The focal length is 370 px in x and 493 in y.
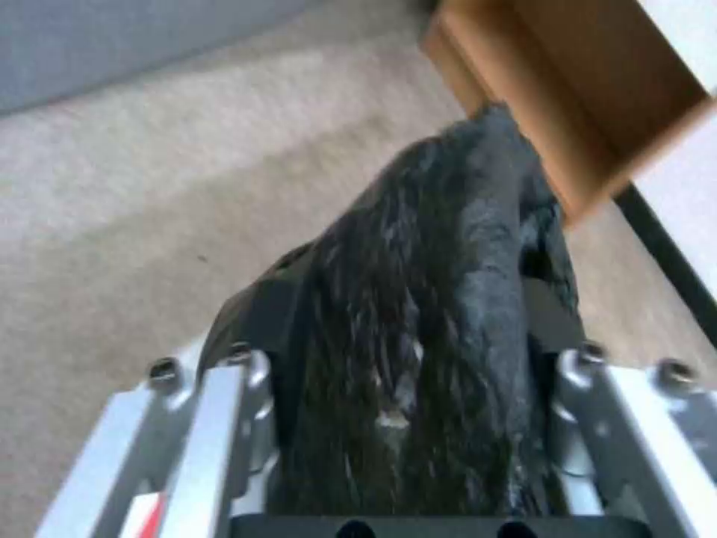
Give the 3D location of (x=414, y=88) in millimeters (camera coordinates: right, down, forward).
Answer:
(99, -257, 680)

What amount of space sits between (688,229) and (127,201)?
3.485 feet

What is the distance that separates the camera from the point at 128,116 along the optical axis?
422 mm

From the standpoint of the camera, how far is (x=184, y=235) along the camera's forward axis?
402 millimetres

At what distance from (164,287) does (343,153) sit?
0.286 meters

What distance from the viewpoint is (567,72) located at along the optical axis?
813 millimetres

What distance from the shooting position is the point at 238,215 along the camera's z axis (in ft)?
1.437

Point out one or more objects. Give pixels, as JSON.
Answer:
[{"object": "black bag", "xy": [418, 298]}]

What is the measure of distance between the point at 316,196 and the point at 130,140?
22.2cm

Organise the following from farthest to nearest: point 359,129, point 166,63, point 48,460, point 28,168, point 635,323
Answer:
point 635,323
point 359,129
point 166,63
point 28,168
point 48,460

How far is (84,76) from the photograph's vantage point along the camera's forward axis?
0.392m

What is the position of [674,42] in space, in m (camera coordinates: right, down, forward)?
(0.420, -0.231, 0.485)

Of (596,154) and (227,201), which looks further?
(596,154)

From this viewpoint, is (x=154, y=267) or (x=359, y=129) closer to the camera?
(x=154, y=267)

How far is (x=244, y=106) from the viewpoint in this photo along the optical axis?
0.498 metres

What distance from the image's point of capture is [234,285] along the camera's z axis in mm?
406

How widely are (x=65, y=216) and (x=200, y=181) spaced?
0.434 ft

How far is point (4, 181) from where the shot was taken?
347 millimetres
